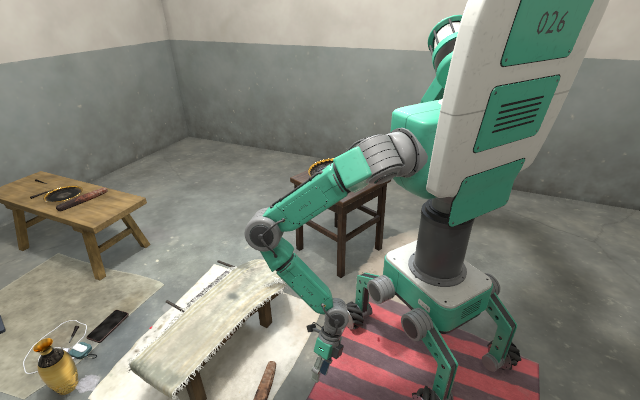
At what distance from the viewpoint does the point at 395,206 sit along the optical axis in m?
2.376

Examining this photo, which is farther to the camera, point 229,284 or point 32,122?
point 32,122

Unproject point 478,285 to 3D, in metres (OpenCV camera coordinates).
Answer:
(0.521, 0.281, 1.167)

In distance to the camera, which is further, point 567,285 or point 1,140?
point 1,140

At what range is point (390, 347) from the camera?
1.425m

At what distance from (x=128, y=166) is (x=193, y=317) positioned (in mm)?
2139

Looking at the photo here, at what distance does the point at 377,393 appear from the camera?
4.139 ft

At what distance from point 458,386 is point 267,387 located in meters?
0.686

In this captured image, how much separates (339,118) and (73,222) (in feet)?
6.315

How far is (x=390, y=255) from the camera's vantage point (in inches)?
51.45

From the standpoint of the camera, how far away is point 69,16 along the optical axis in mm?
2372

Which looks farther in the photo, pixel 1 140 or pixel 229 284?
pixel 1 140

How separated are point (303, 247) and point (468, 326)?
0.905 m

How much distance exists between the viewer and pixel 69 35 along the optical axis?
2.394 meters

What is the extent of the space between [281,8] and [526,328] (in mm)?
2535

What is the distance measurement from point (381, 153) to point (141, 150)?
2843 millimetres

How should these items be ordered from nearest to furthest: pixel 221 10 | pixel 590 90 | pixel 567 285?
pixel 567 285, pixel 590 90, pixel 221 10

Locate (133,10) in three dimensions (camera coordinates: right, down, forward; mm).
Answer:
(-1462, -1486, 2784)

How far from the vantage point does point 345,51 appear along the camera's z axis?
258.1 centimetres

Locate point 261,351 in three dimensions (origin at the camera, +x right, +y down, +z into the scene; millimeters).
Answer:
(-233, 604, 1417)

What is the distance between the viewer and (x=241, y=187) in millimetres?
2632

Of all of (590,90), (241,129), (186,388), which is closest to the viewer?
(186,388)

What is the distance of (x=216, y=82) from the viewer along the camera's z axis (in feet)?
10.361
